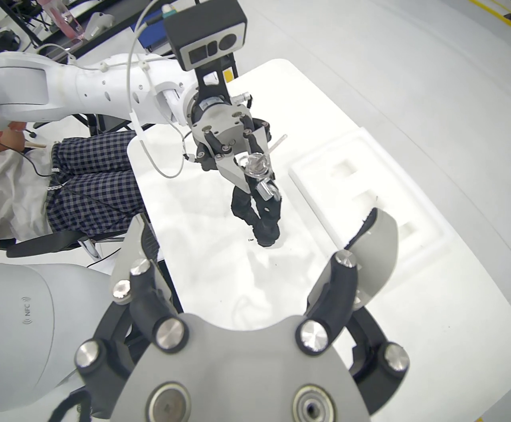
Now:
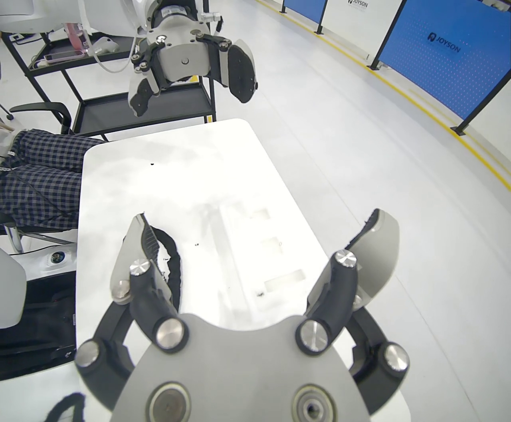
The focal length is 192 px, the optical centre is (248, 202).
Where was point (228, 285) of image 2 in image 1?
[327, 254]
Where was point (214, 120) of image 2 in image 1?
[235, 72]
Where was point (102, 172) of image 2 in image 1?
[152, 164]
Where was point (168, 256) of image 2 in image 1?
[254, 236]
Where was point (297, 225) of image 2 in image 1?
[391, 172]
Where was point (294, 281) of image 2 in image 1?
[404, 237]
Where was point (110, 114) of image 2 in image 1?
hidden
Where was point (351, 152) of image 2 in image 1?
[397, 68]
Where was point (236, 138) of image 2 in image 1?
[280, 84]
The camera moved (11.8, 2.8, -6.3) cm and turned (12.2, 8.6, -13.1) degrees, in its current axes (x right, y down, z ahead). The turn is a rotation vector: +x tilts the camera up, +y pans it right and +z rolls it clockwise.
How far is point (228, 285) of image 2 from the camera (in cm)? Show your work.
Match in image 1: (327, 254)
Lens distortion: small
With the camera's turn undone = (327, 254) rotated by (-12.2, -8.6, 13.1) degrees = (282, 312)
Disparity in x = 282 - 228 = 54 px
Pixels from centre = 282 - 248 = 34 px
Depth = (focal length · move right - pixels from centre · move ahead) / disparity = (192 · 11.8 - 34 · (-6.3)) / 54 = (2265.6 - (-214.2)) / 54 = 2479.8 / 54 = 45.9 cm
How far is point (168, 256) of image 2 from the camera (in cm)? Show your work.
Match in image 1: (254, 236)
Lens distortion: small
With the camera's turn undone = (254, 236) rotated by (-12.2, -8.6, 13.1) degrees = (211, 278)
Disparity in x = 211 - 168 = 43 px
Pixels from centre = 211 - 248 = -37 px
Depth = (focal length · move right - pixels from centre · move ahead) / disparity = (192 · 11.8 - (-37) · (-6.3)) / 43 = (2265.6 - 233.1) / 43 = 2032.5 / 43 = 47.3 cm
